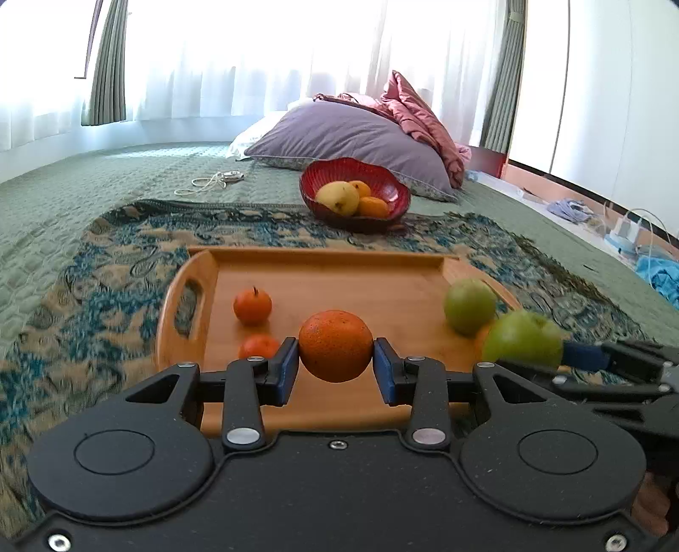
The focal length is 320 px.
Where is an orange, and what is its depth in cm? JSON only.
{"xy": [335, 345], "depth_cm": 13.3}
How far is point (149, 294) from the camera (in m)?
0.290
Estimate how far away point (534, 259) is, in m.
0.550
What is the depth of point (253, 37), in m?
1.218
